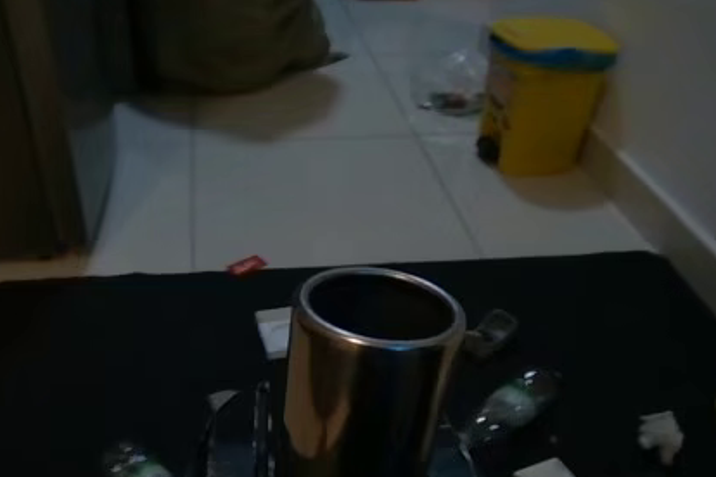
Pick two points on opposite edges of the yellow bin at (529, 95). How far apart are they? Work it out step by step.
Physical size: about 18.8 cm
Edge pixels: (487, 91), (595, 103)
Size in pixels = sqrt((595 - 487)^2 + (103 - 91)^2) = 109 px
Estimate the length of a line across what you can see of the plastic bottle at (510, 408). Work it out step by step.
Physical size: about 5.2 cm
Edge pixels: (497, 389), (522, 426)
Size in pixels = sqrt((522 - 497)^2 + (426 - 389)^2) = 45 px
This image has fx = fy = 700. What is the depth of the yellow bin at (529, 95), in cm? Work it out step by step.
Depth = focal length * physical size / size in pixels = 700 * 18.8 / 109 = 120.7 cm
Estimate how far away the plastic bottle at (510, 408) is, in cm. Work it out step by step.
Depth = focal length * physical size / size in pixels = 700 * 5.2 / 45 = 80.9 cm
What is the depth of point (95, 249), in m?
1.11
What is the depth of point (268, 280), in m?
1.05
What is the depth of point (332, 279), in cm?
8.2
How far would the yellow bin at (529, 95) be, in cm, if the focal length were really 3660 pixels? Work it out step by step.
Depth = focal length * physical size / size in pixels = 3660 * 18.8 / 109 = 631.3 cm
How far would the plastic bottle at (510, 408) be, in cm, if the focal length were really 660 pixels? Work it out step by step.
Depth = focal length * physical size / size in pixels = 660 * 5.2 / 45 = 76.3 cm
